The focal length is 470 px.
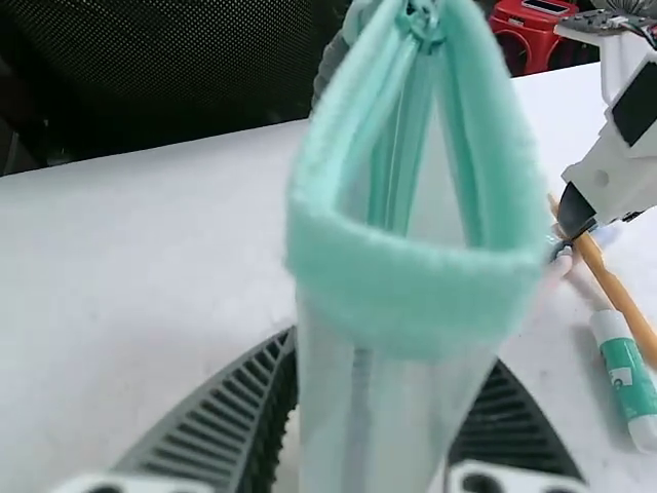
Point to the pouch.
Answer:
(406,258)

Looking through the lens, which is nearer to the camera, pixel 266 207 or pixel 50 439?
pixel 50 439

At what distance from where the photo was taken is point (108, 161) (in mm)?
316

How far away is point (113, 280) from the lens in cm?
26.3

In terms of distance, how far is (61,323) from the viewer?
0.810ft

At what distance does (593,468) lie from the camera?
21.1 centimetres

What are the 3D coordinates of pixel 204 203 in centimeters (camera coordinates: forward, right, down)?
(29.9, -7.3, -2.3)

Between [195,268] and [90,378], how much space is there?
0.08 m

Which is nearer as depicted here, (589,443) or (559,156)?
(589,443)

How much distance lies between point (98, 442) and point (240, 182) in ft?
0.56

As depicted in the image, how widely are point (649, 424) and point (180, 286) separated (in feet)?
0.76

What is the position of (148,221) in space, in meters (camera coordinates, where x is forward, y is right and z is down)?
(0.288, -0.105, -0.011)

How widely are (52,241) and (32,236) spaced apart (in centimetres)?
1.4

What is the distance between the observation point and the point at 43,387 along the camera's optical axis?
0.742 feet

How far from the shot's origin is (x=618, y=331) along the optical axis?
0.22 meters

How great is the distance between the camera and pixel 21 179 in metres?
0.30

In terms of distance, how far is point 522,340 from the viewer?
0.819ft
